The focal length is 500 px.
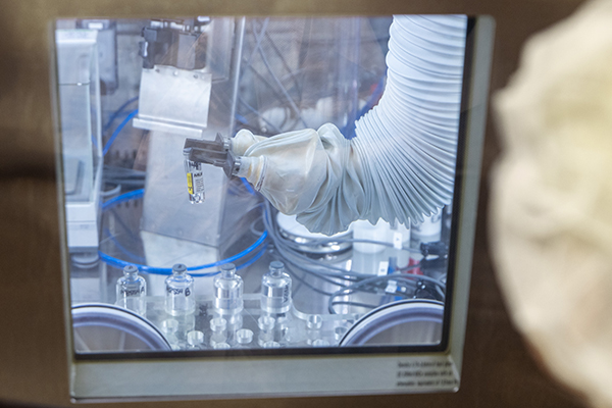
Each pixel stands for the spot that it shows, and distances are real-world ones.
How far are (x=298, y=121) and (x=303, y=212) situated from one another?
124mm

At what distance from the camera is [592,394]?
438 mm

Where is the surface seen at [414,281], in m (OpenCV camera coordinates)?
(0.15, 0.11, 0.69)

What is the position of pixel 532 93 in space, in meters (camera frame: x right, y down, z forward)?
(0.19, -0.09, 0.43)

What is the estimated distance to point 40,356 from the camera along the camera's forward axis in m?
0.50

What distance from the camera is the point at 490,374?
0.54 m

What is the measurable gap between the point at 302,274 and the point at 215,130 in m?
0.25

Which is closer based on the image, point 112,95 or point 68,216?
point 68,216

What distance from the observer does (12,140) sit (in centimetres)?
46

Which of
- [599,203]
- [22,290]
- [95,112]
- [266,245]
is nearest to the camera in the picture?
[599,203]

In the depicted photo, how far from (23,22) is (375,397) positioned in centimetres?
50

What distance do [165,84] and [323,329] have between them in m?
0.36

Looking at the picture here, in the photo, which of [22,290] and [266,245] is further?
[266,245]

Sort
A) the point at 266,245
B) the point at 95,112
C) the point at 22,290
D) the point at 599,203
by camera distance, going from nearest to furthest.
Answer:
the point at 599,203 → the point at 22,290 → the point at 95,112 → the point at 266,245

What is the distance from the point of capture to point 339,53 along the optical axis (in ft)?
1.90

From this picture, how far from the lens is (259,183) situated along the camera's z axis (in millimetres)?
645

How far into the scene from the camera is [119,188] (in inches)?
25.7

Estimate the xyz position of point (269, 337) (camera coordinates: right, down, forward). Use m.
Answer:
(-0.05, 0.17, 0.64)

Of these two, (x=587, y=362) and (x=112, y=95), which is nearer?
(x=587, y=362)

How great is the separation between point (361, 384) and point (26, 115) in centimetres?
43

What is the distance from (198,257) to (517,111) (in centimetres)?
43

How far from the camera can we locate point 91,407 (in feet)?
1.73

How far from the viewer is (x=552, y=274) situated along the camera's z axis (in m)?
0.42
